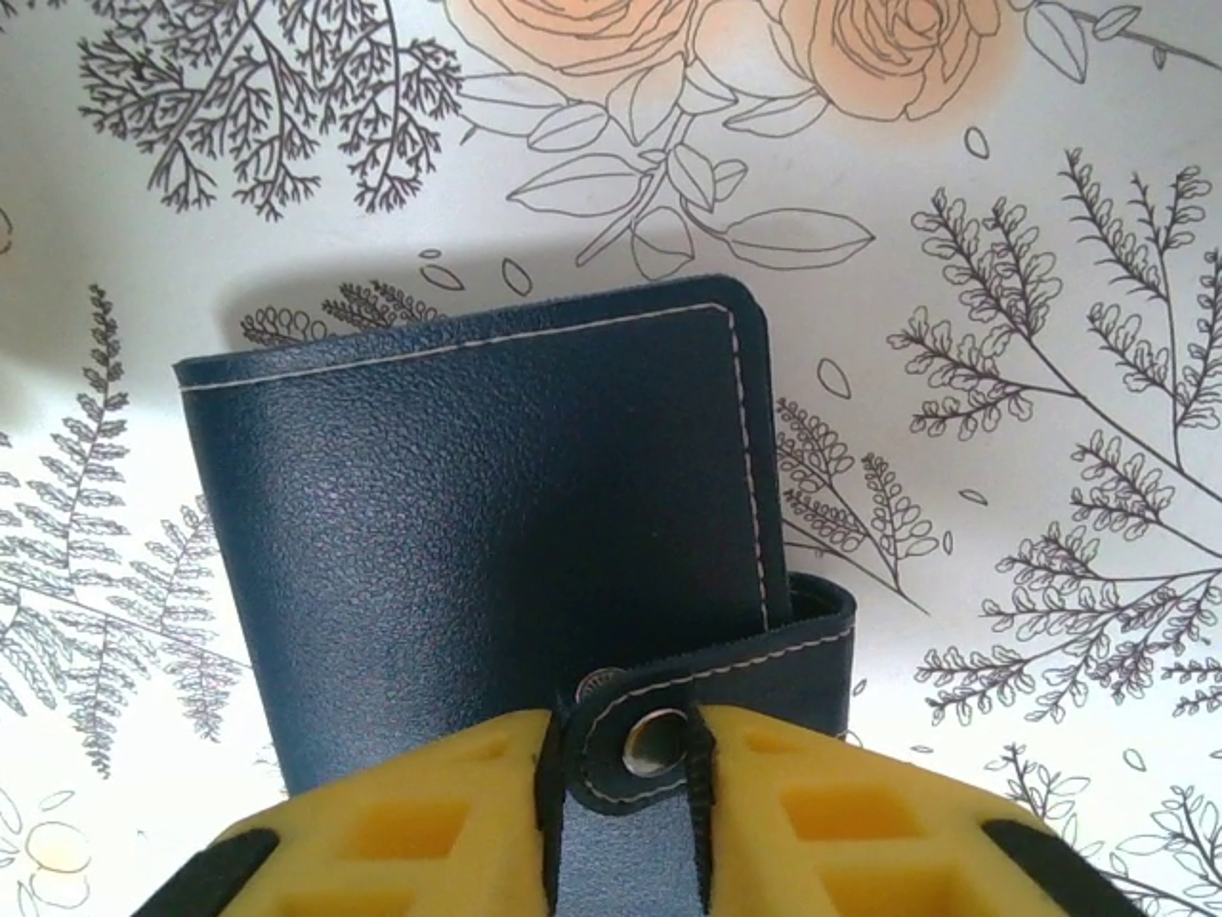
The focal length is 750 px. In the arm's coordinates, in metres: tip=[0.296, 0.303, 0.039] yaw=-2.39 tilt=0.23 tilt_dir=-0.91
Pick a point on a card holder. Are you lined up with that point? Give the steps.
Card holder: at (478, 495)
Where the gripper would land: (626, 742)
Offset right in the picture ≈ -0.017 m
Offset up in the picture ≈ 0.031 m
Picture right, in the arm's axes = (cos(yaw), sin(yaw)) = (cos(-2.39), sin(-2.39)) = (-0.731, -0.683)
Picture up, in the arm's axes = (-sin(yaw), cos(yaw)) = (0.683, -0.731)
Move = offset right × picture right + offset up × picture up = -0.017 × (-0.731, -0.683) + 0.031 × (0.683, -0.731) = (0.034, -0.011) m
Goal = tip + move = (0.296, 0.303) + (0.034, -0.011) = (0.330, 0.292) m
Distance to move = √(0.034² + (-0.011)²) = 0.036 m
Lined up (within 0.02 m)? 0.036 ≥ 0.02, so no
